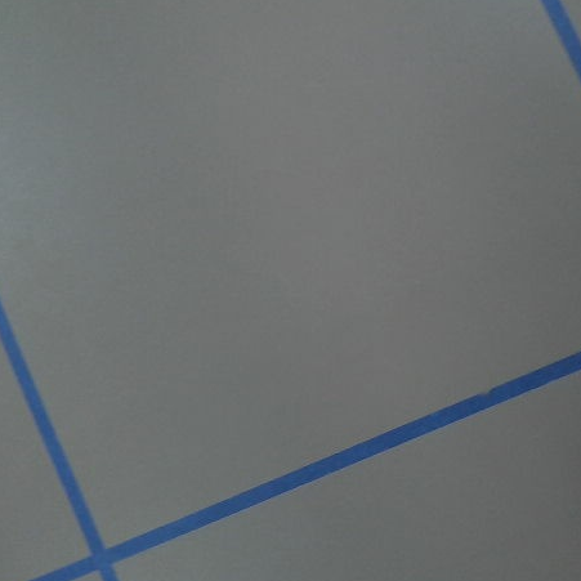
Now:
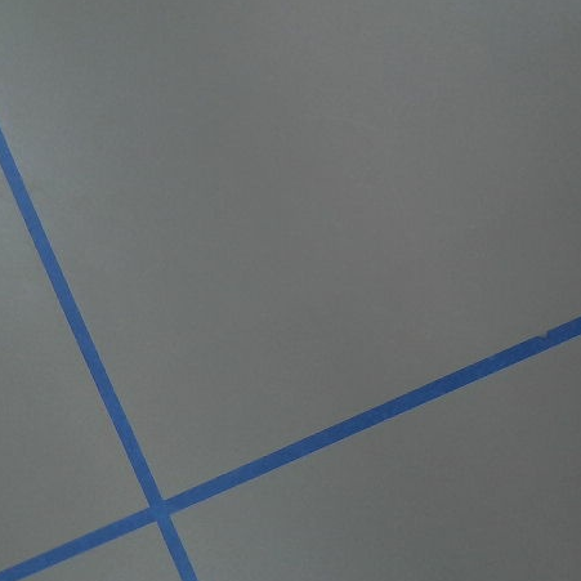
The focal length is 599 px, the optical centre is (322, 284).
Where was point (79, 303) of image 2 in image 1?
[23, 348]
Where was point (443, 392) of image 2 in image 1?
[386, 447]
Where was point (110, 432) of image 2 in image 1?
[52, 479]
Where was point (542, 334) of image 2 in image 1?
[485, 391]
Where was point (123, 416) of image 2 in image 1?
[65, 464]
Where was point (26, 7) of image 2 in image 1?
out of view
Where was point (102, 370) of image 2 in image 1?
[45, 416]
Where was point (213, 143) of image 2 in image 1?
[161, 190]
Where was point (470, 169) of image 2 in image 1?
[417, 224]
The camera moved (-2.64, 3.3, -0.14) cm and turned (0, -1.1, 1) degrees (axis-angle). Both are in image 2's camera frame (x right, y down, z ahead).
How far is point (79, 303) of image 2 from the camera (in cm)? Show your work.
In image 1: (23, 348)
Lens distortion: small
With the camera's turn undone = (23, 348) rotated by (0, 1.1, -1) degrees = (38, 352)
Disparity in y = 352 - 303 = 49 px
Pixels from centre = 352 - 284 = 68 px
Depth = (focal length · move down - pixels from centre · move ahead) / disparity = (599 · 3.3 - 68 · (-0.14)) / 49 = (1976.7 - (-9.52)) / 49 = 1986.22 / 49 = 40.5 cm
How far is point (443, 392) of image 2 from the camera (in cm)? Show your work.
In image 1: (386, 447)
Lens distortion: small
With the camera's turn undone = (386, 447) rotated by (0, 1.1, -1) degrees = (401, 446)
Disparity in y = 446 - 392 = 54 px
Pixels from centre = 446 - 284 = 162 px
Depth = (focal length · move down - pixels from centre · move ahead) / disparity = (599 · 3.3 - 162 · (-0.14)) / 54 = (1976.7 - (-22.68)) / 54 = 1999.38 / 54 = 37.0 cm
